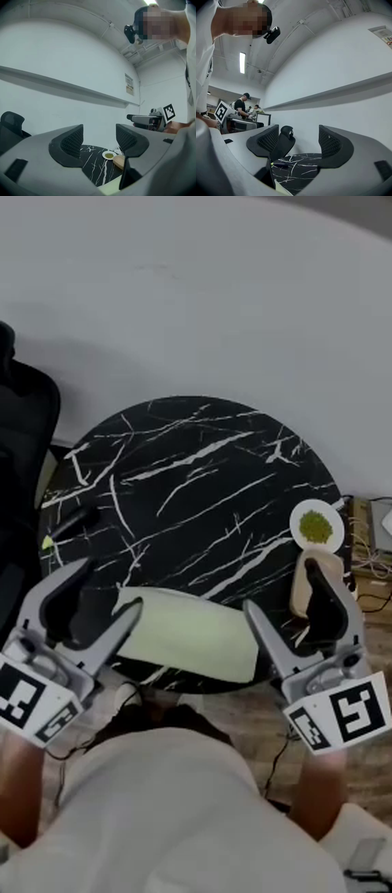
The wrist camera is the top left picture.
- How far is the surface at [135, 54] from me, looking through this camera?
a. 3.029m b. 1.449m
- b
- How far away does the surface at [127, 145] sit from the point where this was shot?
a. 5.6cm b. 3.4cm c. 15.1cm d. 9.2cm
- a
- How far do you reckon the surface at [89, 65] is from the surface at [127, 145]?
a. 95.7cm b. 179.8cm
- a
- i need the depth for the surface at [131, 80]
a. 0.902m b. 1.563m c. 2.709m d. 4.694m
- b
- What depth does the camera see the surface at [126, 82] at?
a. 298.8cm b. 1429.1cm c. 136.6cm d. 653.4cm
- c
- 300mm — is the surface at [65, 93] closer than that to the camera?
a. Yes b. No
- b
